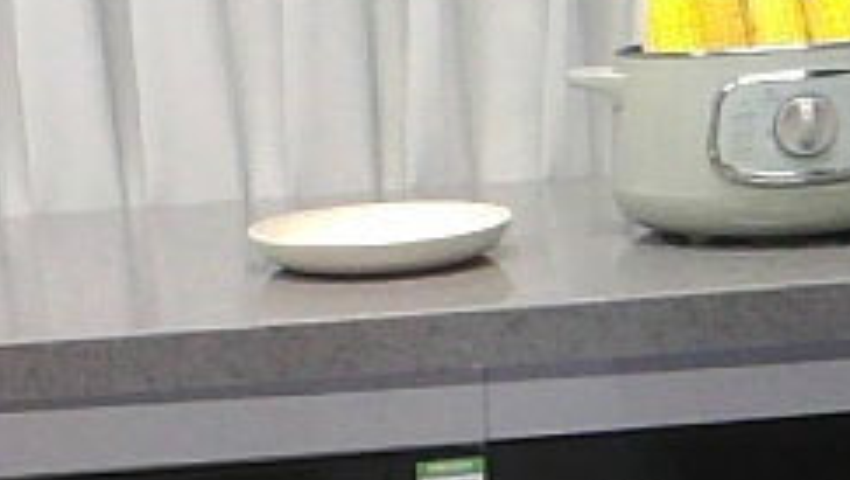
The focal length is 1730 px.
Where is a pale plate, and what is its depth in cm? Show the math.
Pixel: (306, 247)
Opposite edges: (261, 248), (502, 228)
Size in the image = √((502 − 261)² + (248 − 228)²) = 242 px
Physical size ≈ 17.0 cm
Depth = focal length × physical size / size in the image = 1730 × 17.0 / 242 = 121.5 cm
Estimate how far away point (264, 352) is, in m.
1.085
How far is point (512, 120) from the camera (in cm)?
168.6
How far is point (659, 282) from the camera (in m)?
1.122
